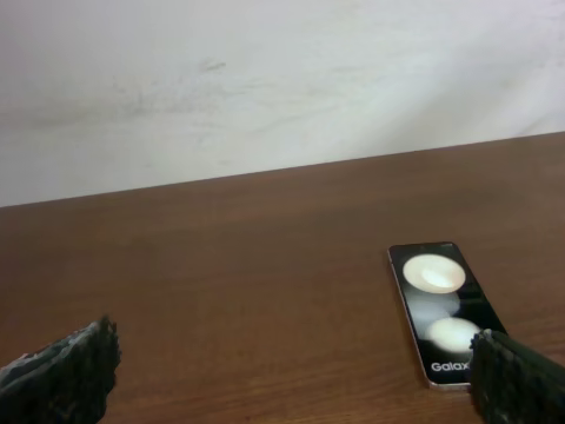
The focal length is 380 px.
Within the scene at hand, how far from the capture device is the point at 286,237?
17.81 inches

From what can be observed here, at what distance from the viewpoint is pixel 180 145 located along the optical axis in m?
0.591

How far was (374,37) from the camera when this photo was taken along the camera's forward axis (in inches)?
21.13

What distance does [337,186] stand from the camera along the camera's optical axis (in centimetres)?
55.1

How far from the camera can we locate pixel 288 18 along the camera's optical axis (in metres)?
0.517

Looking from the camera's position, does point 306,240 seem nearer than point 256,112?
Yes

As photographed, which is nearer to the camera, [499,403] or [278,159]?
[499,403]

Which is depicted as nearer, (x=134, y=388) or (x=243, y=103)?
(x=134, y=388)

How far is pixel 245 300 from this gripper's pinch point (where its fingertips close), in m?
0.278

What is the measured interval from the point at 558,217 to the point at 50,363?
502 millimetres

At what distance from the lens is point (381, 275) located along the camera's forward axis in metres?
0.372

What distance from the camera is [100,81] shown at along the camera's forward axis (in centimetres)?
53.6

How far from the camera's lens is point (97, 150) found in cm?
58.3

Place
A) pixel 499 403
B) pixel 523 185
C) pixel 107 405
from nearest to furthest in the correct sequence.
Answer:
pixel 499 403
pixel 107 405
pixel 523 185

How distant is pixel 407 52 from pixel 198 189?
0.374 m

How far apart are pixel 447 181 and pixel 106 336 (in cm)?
51.9

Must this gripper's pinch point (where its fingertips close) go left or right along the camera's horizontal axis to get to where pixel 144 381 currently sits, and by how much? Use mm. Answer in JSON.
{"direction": "left", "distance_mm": 111}

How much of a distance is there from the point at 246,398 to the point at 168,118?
42.4 centimetres

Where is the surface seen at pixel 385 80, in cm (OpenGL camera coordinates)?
(15.6, 19.8, -56.8)

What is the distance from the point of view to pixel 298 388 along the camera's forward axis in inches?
10.91

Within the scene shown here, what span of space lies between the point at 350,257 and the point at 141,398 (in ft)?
0.754

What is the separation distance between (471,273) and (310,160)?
13.22 inches

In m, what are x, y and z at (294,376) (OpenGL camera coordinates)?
(0.010, -0.124, -0.287)

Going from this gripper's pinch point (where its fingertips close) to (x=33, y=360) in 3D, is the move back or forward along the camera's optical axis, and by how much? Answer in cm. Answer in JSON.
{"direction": "back", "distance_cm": 2.1}

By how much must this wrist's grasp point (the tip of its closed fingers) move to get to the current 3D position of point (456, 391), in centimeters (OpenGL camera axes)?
(11.7, -9.1, -16.3)

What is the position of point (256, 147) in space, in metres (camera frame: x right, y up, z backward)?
(-0.040, 0.101, -0.603)

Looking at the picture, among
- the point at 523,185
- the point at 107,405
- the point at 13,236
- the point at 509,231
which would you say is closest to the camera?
the point at 107,405
